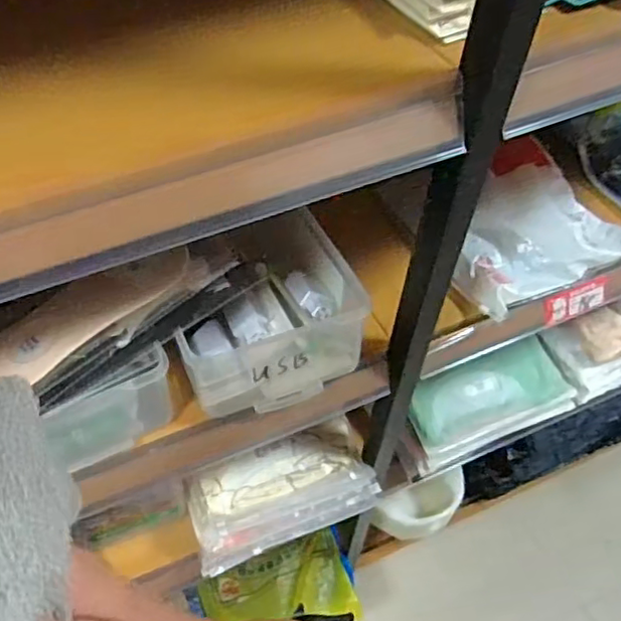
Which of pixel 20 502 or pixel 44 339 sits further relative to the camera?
pixel 44 339

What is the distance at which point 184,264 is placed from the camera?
56.7cm

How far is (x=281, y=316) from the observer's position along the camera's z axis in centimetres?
67.9

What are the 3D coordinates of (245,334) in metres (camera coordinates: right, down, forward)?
(-0.070, 0.026, 0.670)

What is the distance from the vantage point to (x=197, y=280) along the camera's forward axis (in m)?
0.580

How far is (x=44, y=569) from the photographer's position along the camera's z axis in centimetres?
17.3

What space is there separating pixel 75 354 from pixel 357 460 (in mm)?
506

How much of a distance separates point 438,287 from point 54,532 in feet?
1.597

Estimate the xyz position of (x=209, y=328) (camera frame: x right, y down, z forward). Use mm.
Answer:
(-110, 20, 684)

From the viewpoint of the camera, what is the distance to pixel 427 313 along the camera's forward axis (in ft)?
2.150

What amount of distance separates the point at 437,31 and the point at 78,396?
41.2 centimetres

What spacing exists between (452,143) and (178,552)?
783 millimetres

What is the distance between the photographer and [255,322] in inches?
26.58

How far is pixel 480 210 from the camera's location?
2.698 ft

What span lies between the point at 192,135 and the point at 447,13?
210 mm

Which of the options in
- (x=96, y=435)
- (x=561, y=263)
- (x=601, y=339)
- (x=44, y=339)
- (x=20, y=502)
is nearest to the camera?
(x=20, y=502)

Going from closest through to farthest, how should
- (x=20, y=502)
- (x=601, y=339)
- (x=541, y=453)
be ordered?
(x=20, y=502)
(x=601, y=339)
(x=541, y=453)

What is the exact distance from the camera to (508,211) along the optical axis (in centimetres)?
82.4

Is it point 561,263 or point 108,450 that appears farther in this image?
point 561,263

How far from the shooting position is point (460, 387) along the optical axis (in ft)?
3.384

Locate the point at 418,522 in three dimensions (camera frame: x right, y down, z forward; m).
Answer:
(0.221, 0.443, 1.332)

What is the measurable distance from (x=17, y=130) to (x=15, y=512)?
37.8 cm

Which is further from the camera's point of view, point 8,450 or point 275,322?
point 275,322
